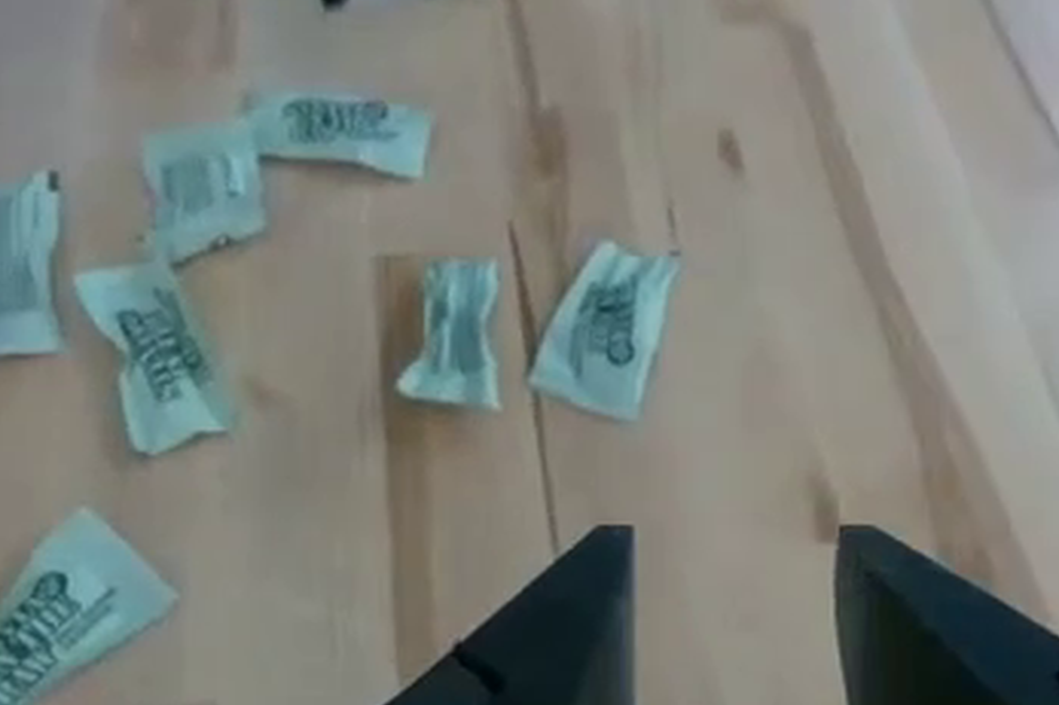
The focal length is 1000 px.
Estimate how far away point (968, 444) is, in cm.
32.1
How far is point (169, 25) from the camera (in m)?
0.343
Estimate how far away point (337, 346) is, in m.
0.295
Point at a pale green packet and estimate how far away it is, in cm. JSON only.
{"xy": [90, 596], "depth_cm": 24.6}
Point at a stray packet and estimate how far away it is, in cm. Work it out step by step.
Location: (602, 334)
Edges: (555, 311), (658, 340)
Size in the image = sqrt((658 - 555)^2 + (340 - 311)^2) = 107 px
Real size: about 3.4 cm
Depth = focal length * real size / size in the image = 1000 * 3.4 / 107 = 31.8 cm
